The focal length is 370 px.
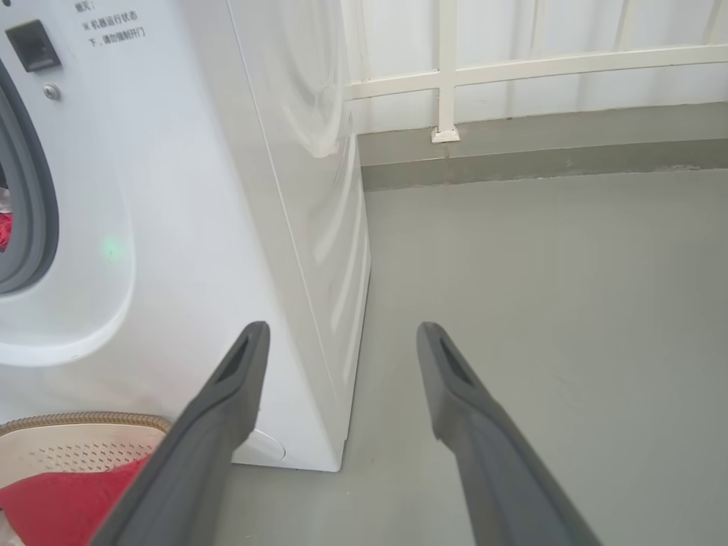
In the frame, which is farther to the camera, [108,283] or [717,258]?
[717,258]

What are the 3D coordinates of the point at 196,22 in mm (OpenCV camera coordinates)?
(-71, -106, 147)

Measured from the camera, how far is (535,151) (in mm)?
829

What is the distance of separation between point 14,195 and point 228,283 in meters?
0.153

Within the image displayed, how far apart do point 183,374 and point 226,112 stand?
0.227 m

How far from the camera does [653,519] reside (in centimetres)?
34.9

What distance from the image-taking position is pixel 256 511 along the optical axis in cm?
38.7

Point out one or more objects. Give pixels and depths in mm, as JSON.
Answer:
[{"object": "washing machine", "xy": [188, 228], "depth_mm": 202}]

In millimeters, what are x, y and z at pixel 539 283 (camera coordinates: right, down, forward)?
(275, 17, 607)

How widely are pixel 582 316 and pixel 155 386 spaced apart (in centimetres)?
54.9

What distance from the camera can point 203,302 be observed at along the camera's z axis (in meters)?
0.240

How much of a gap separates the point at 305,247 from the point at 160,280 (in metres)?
0.106

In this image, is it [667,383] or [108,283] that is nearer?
[108,283]

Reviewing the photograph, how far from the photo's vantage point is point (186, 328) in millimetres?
261

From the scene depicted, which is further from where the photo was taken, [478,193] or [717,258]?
[478,193]

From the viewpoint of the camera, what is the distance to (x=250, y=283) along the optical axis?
225 mm

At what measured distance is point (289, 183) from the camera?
25.3 cm

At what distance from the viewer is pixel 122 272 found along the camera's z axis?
9.68 inches
